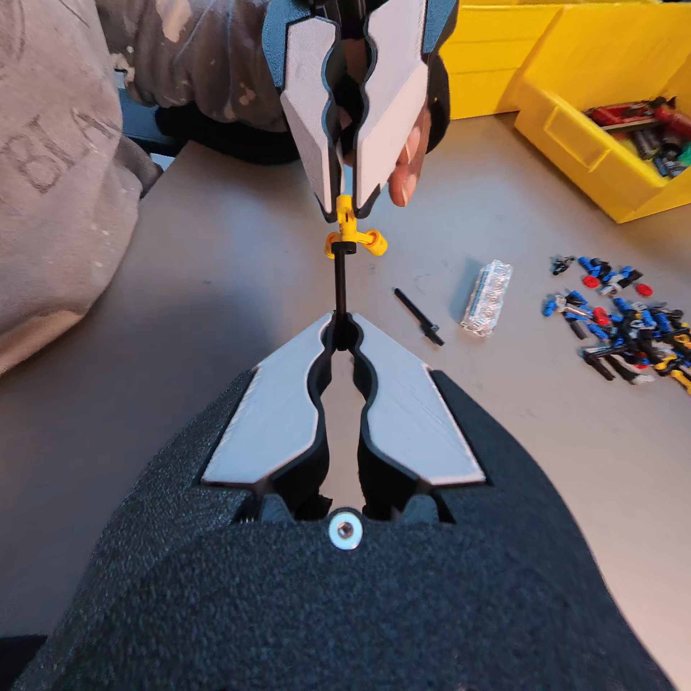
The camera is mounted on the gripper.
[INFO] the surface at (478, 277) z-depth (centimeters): 24.8
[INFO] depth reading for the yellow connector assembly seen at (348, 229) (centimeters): 12.7
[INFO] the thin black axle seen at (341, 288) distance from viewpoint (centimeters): 13.4
